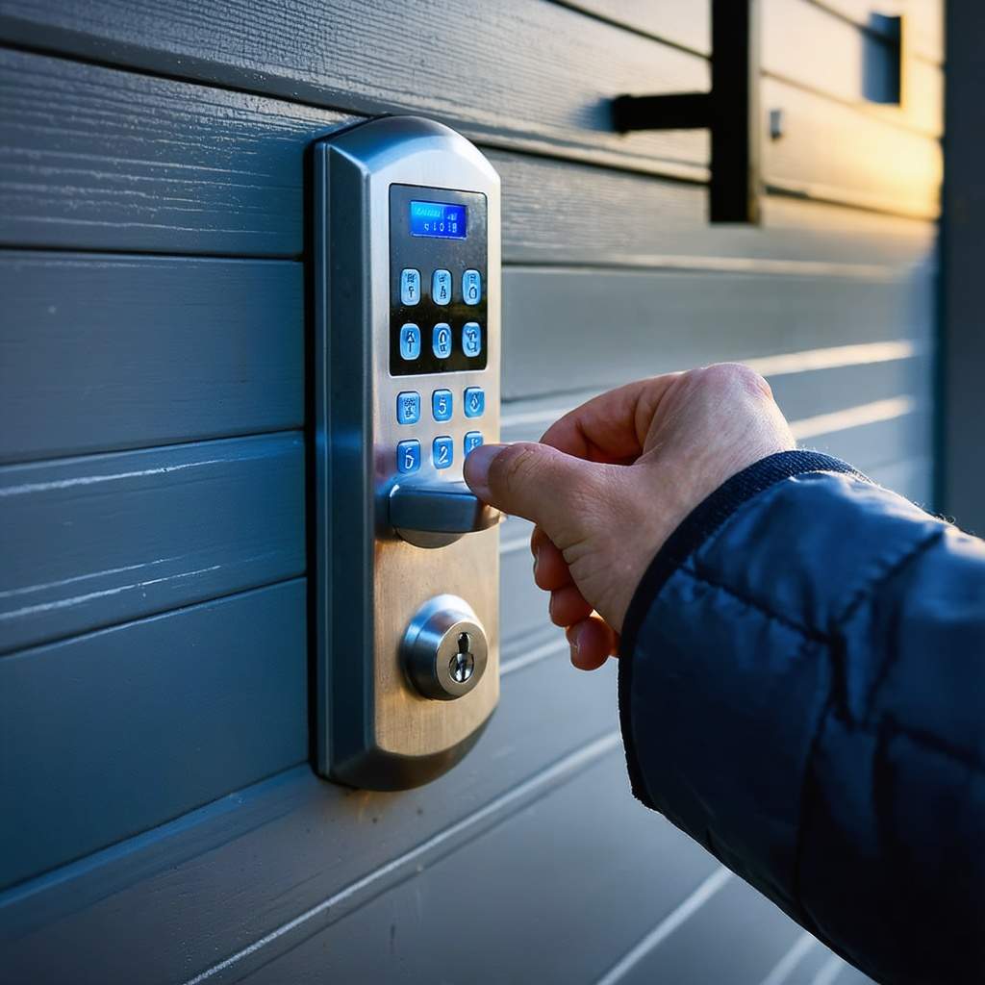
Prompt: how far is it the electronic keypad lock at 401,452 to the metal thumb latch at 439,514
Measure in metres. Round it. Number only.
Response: 0.03

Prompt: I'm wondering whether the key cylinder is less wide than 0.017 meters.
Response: No

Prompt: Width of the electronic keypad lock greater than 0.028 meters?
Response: Yes

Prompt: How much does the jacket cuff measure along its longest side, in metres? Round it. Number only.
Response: 0.11

